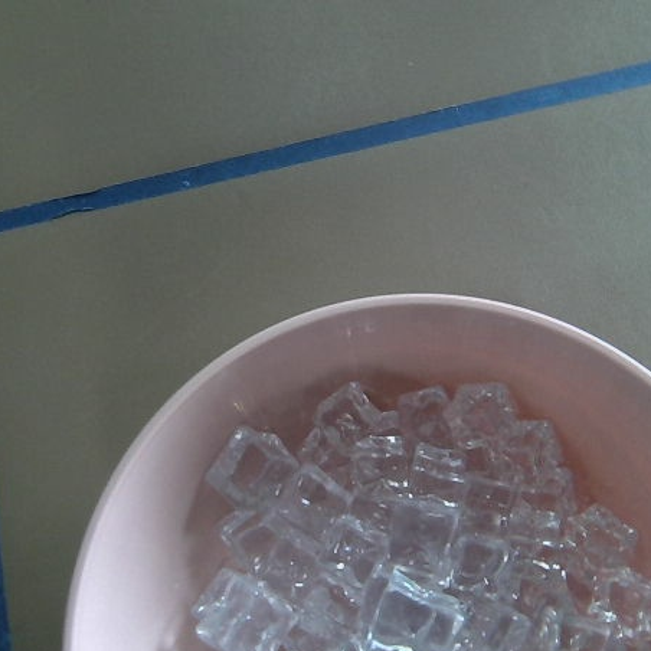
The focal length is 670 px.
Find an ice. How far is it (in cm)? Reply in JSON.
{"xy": [251, 468], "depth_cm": 24.5}
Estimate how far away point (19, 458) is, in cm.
30.2
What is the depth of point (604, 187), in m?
0.295
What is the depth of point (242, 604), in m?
0.233
